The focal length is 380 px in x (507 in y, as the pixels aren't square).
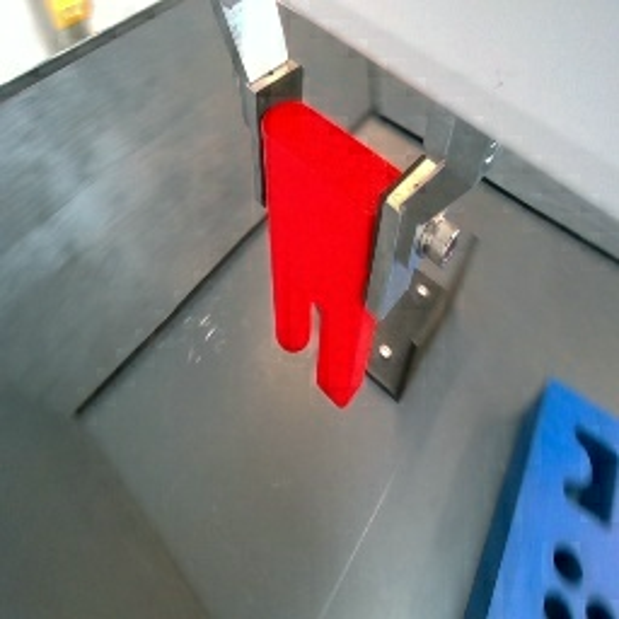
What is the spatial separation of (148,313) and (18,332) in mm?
109

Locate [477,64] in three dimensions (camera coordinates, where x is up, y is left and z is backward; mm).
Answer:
(33, -31, -67)

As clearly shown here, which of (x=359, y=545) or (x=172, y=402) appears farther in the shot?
(x=172, y=402)

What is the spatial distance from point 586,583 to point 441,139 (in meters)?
0.273

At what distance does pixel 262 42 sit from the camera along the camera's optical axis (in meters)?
0.126

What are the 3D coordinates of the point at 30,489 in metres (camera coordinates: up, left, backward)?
(-0.095, 0.194, -0.267)

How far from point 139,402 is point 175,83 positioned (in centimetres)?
25.7

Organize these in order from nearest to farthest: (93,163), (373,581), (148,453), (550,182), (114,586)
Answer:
(114,586), (373,581), (148,453), (93,163), (550,182)

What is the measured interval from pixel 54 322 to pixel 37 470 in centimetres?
10.4

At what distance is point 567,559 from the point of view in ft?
0.859

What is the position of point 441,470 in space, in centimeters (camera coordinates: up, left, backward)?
(-10.5, -12.3, -33.4)

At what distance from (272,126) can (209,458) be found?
0.265 metres

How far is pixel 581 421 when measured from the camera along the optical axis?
0.300m

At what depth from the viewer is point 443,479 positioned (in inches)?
12.98

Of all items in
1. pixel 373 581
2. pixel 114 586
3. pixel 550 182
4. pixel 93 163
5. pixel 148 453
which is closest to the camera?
pixel 114 586

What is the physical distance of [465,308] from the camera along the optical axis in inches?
16.34

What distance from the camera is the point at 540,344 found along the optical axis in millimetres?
394

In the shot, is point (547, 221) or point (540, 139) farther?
point (547, 221)

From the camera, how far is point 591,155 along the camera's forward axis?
0.060 m

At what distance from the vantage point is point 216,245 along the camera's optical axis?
0.428 m

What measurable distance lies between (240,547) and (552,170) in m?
0.303

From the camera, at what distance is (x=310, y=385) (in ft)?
1.218

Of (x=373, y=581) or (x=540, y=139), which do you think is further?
(x=373, y=581)
